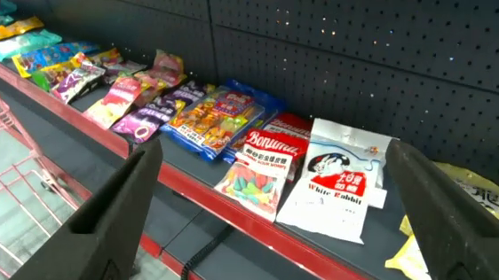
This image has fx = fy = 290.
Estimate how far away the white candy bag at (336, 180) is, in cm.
47.7
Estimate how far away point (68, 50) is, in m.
0.959
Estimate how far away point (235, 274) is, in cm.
83.7
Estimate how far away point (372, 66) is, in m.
0.539
